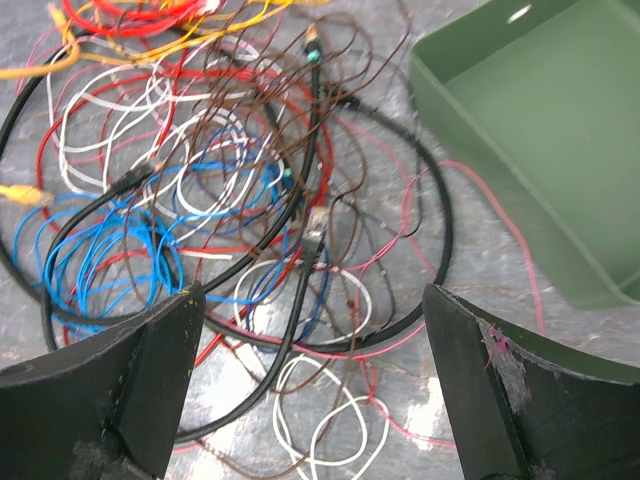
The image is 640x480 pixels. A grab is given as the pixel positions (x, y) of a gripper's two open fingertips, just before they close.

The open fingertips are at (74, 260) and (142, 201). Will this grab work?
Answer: No

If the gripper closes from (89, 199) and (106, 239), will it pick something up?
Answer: Yes

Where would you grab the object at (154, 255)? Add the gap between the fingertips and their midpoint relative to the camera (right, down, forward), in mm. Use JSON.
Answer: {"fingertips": [[87, 200], [131, 262]], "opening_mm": 69, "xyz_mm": [-164, -8, 304]}

